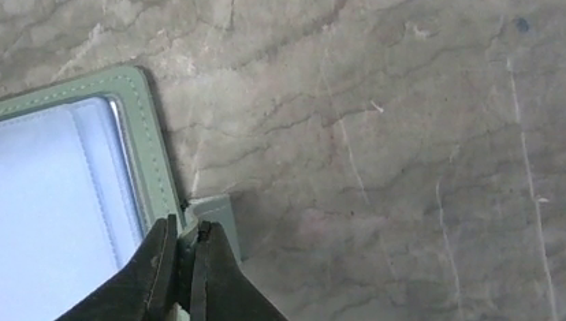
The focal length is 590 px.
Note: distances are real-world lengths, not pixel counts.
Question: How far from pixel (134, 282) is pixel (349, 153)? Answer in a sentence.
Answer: Pixel (134, 282) lies at a distance from pixel (349, 153) of about 3.2 in.

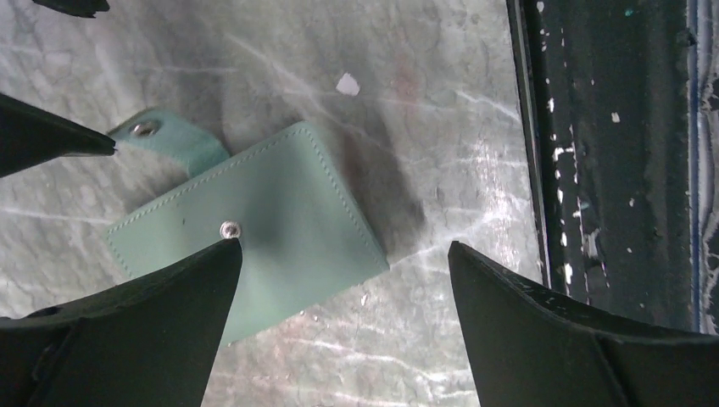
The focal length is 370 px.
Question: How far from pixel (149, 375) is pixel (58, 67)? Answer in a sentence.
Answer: Pixel (149, 375) lies at a distance from pixel (58, 67) of about 5.9 in.

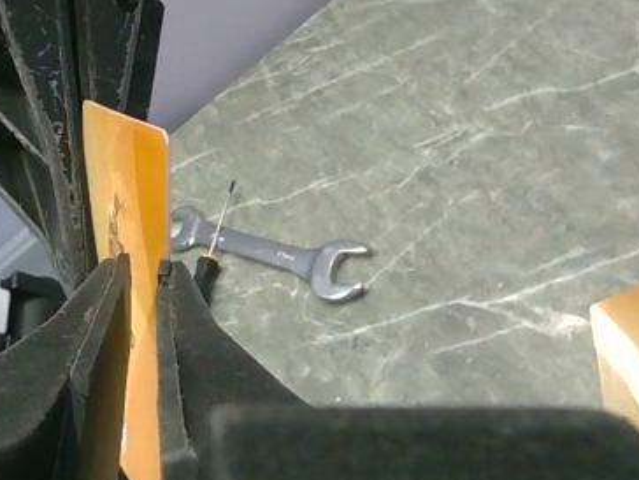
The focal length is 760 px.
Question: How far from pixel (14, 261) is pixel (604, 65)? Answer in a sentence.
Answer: Pixel (14, 261) lies at a distance from pixel (604, 65) of about 23.7 in.

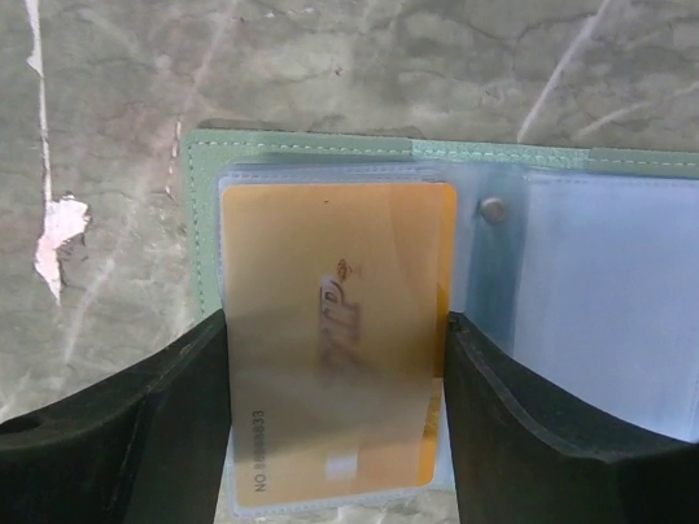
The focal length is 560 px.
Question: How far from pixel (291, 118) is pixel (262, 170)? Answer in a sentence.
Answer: Pixel (291, 118) lies at a distance from pixel (262, 170) of about 0.7 in.

